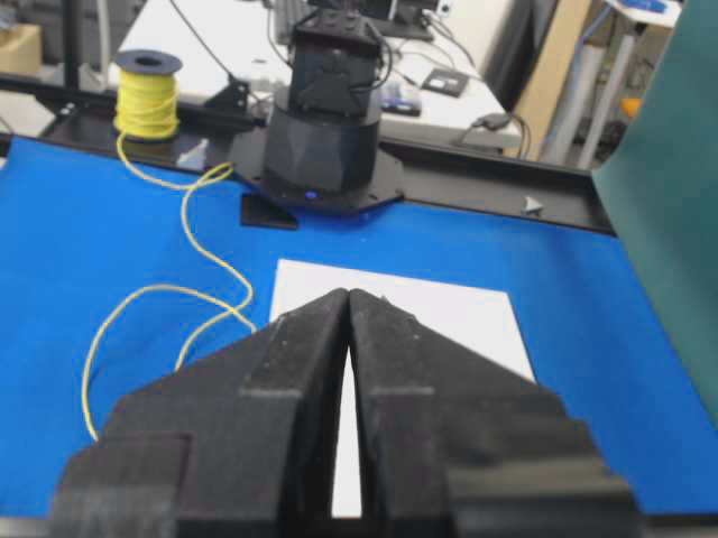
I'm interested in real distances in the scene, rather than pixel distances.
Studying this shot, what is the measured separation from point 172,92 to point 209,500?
0.84 m

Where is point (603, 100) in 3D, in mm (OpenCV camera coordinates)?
(912, -658, 2673)

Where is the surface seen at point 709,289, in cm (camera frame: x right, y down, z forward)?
(28.7, 0.8, 58.8)

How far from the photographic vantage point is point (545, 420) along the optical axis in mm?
76

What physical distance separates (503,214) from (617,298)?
17.9 centimetres

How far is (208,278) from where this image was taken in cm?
64.2

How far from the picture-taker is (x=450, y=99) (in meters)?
1.26

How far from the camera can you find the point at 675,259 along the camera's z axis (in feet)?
2.12

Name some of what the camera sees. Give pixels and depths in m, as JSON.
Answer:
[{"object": "yellow spool", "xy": [147, 92], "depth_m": 0.821}]

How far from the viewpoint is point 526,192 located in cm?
94.0

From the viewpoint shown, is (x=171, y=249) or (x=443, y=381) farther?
(x=171, y=249)

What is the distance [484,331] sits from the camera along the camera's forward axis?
2.130 ft

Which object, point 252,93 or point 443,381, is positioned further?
point 252,93

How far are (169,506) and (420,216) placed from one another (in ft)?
2.52

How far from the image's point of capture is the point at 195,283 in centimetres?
63.3

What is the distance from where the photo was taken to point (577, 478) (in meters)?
0.07

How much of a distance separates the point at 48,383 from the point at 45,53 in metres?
2.98

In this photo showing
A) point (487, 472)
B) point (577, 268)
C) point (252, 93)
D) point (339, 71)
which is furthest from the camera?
point (252, 93)
